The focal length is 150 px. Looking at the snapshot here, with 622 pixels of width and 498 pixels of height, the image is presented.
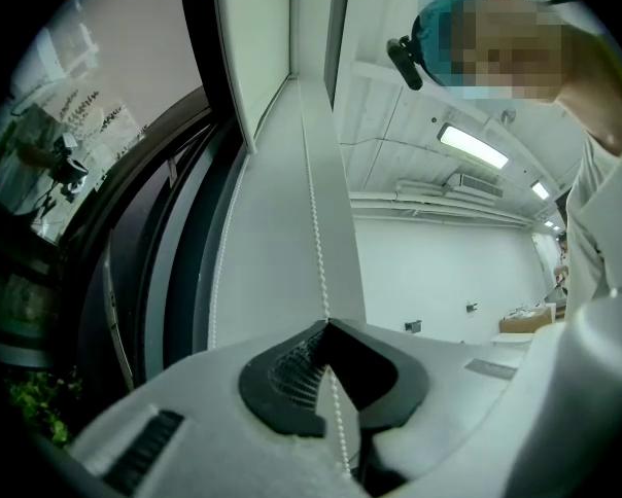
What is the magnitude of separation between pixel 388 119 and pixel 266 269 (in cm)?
168.6

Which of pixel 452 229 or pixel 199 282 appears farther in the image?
pixel 452 229

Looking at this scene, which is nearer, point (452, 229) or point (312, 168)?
point (312, 168)

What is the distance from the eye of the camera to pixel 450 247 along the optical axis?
181.5 centimetres

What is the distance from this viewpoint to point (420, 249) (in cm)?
181.4

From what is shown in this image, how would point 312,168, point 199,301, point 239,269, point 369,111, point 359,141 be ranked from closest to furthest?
point 199,301 < point 239,269 < point 312,168 < point 369,111 < point 359,141

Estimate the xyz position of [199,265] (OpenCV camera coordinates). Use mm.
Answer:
(-155, 24, 191)

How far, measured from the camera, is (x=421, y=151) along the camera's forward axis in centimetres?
132.3

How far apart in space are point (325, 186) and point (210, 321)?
299 millimetres

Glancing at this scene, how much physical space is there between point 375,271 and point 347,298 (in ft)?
5.50

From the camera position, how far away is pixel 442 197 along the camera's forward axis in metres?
1.63

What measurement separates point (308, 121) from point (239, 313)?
1.691 feet

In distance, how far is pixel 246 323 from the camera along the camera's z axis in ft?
0.64

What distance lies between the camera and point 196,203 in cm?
23.0

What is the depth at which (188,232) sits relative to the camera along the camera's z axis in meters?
0.21

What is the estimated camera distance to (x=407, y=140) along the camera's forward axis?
48.86 inches

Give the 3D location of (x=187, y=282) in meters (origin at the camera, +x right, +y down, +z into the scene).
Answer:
(-0.169, 0.046, 0.181)

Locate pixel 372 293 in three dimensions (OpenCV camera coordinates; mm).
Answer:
(681, 504, 1625)

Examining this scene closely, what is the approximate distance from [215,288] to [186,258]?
61 mm

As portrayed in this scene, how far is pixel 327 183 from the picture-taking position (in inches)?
11.37

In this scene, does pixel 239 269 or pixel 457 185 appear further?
pixel 457 185

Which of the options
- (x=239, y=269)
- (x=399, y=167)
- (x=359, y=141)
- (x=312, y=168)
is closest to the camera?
(x=239, y=269)

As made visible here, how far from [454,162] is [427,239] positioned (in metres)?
1.10
